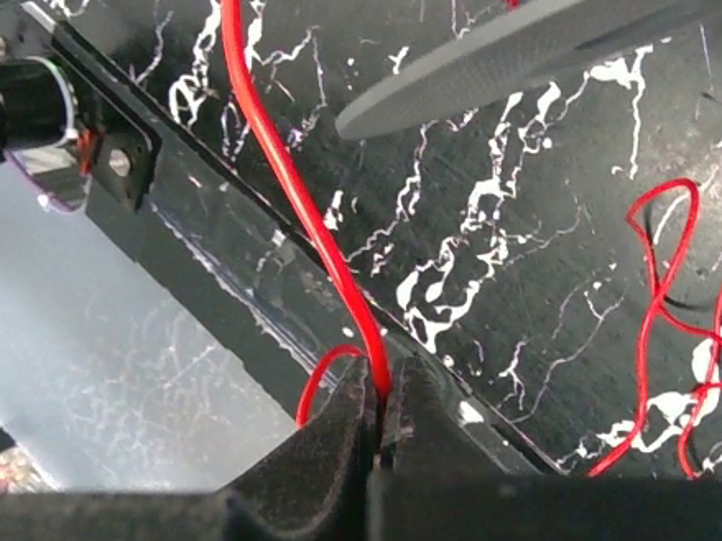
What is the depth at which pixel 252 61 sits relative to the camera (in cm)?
43.4

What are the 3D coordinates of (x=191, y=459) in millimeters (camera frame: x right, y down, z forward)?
(-143, 161, 618)

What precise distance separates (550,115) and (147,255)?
34.4 centimetres

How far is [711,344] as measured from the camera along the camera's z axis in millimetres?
316

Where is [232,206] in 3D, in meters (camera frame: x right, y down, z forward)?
(-0.085, -0.043, 0.489)

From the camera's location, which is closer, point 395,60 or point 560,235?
point 560,235

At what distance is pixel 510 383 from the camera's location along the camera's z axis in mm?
392

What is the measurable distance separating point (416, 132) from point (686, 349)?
0.175m

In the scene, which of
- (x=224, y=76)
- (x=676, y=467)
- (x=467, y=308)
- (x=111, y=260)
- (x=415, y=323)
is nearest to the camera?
(x=676, y=467)

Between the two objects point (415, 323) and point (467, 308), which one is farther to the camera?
point (415, 323)

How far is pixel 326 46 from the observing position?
0.397 meters

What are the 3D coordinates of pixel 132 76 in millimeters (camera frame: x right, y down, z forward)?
(-154, -132, 503)

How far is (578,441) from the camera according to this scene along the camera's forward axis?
0.376 meters

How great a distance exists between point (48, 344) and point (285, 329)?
328 mm

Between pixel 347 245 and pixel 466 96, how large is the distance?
0.852ft

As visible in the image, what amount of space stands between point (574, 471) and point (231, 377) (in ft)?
0.887

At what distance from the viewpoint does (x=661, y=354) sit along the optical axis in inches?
13.09

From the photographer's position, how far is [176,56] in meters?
0.471

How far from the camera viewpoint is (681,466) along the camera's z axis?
0.334m

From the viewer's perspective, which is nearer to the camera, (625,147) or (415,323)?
(625,147)

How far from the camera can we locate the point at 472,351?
1.316 feet

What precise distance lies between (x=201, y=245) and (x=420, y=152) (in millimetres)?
205

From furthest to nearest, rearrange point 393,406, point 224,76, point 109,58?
point 109,58 > point 224,76 > point 393,406
